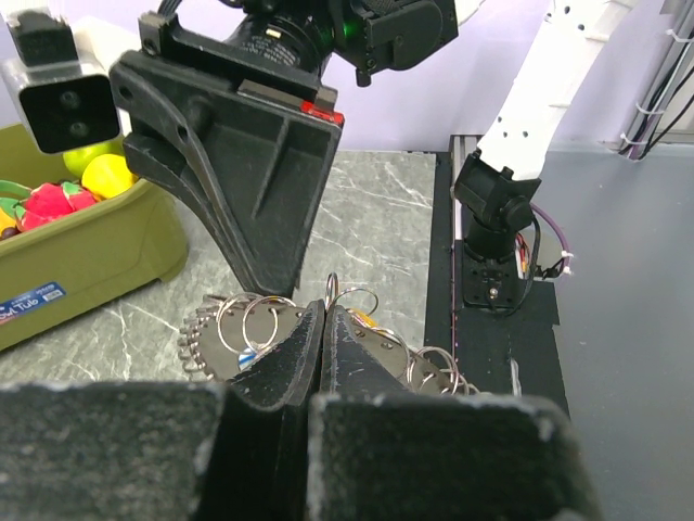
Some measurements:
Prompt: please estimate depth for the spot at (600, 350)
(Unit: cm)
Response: 47.8 centimetres

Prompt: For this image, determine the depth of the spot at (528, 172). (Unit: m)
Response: 0.458 metres

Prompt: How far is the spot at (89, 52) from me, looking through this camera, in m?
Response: 0.205 metres

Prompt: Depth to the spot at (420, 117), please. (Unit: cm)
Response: 77.0 centimetres

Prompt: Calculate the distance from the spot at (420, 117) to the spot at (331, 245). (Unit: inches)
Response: 12.6 inches

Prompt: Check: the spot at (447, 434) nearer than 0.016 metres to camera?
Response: no

